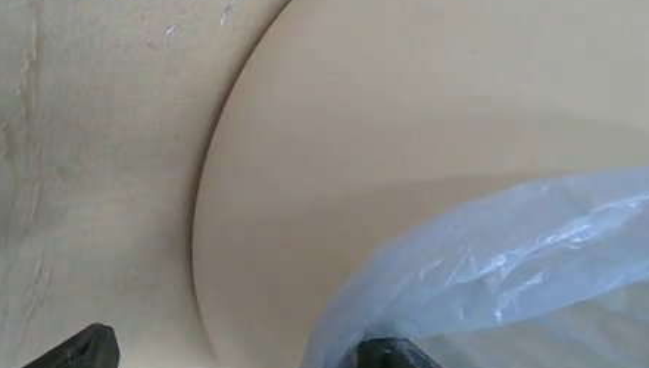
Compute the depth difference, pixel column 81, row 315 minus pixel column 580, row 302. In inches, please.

1.9 in.

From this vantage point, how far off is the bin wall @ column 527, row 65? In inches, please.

6.3 in.

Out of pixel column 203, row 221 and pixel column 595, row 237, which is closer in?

Pixel column 595, row 237.

